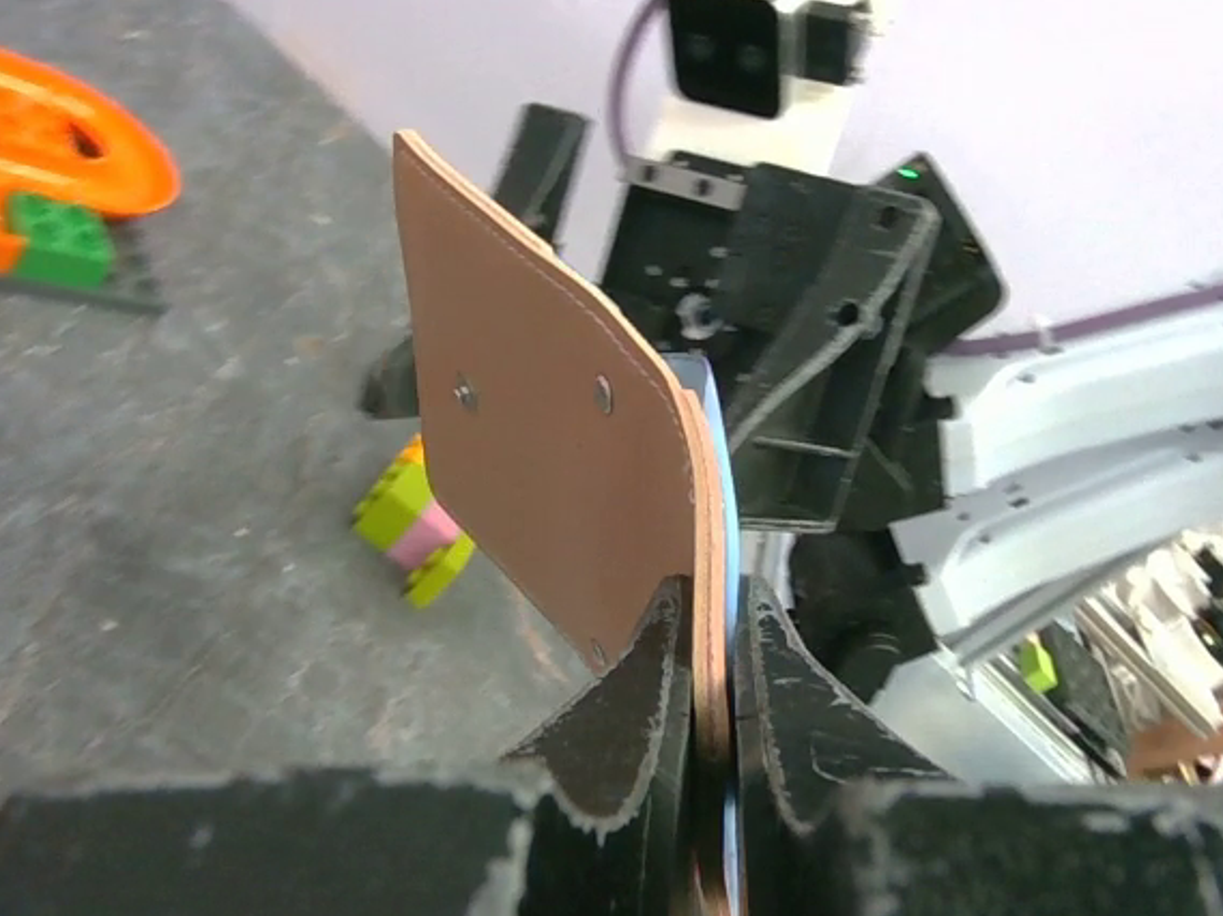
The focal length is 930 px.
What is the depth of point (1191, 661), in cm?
136.5
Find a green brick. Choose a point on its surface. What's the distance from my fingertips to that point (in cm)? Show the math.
Where the fingertips would meet: at (716, 594), depth ≈ 14.9 cm
Green brick: at (72, 254), depth ≈ 37.9 cm
Forward = object depth − fingertip depth = 37.9 − 14.9 = 23.0 cm
Right of the fingertips ≈ -26.9 cm
Down from the fingertips ≈ -11.0 cm
Distance = √(forward² + right² + down²) = √(23.0² + (-26.9)² + (-11.0)²) = 37.1 cm
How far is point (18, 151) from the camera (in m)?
0.392
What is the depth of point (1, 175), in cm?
37.9
